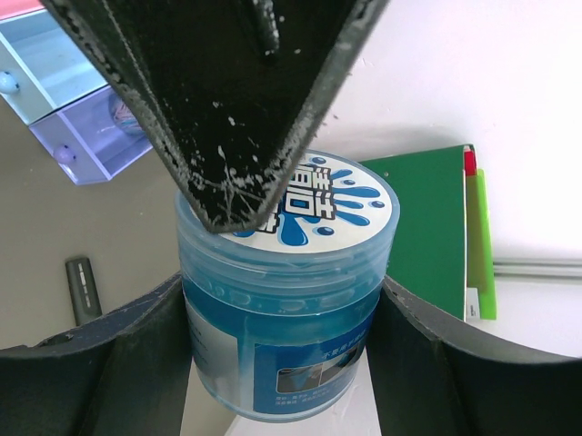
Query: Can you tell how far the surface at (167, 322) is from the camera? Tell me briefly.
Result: The range from the camera to the surface at (167, 322) is 9.7 cm.
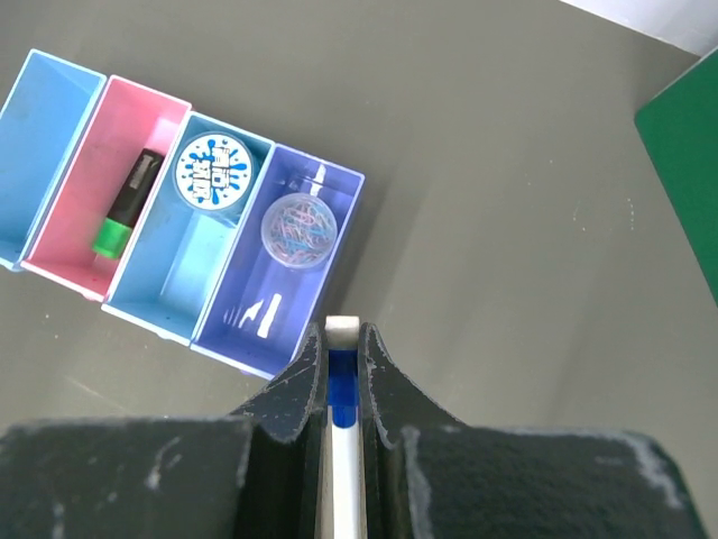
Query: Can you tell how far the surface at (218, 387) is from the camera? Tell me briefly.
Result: The range from the camera to the surface at (218, 387) is 39.6 cm.
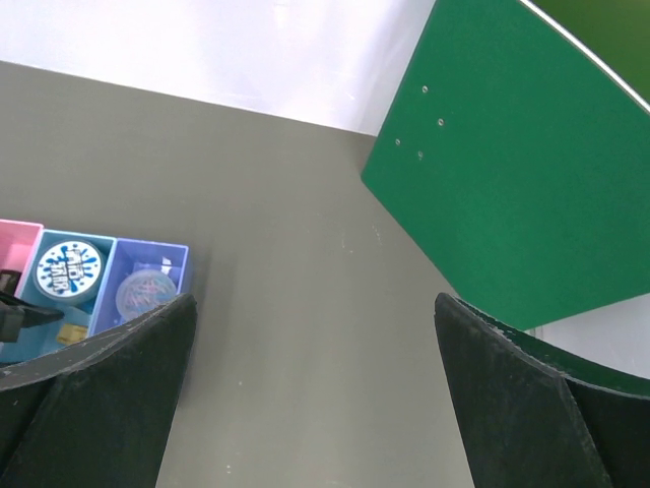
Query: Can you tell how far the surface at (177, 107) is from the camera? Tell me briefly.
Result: The range from the camera to the surface at (177, 107) is 57.1 cm.
